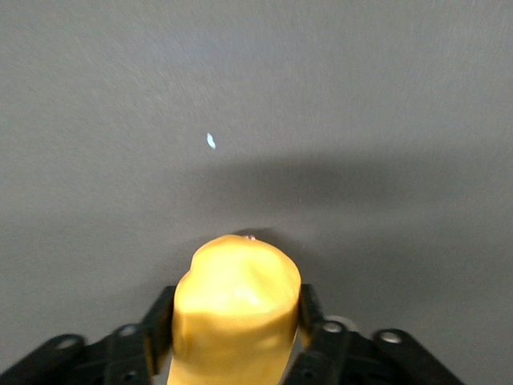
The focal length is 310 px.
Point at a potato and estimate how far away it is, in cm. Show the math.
Location: (237, 301)
Edges: (173, 307), (297, 316)
Apparent span = √((297 − 173)² + (316 − 307)²) = 124 px
Actual span ≈ 5.5 cm
Depth = focal length × actual span / apparent span = 310 × 5.5 / 124 = 13.8 cm
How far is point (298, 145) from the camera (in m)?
0.17
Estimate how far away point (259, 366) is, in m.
0.13
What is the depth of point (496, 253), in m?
0.18
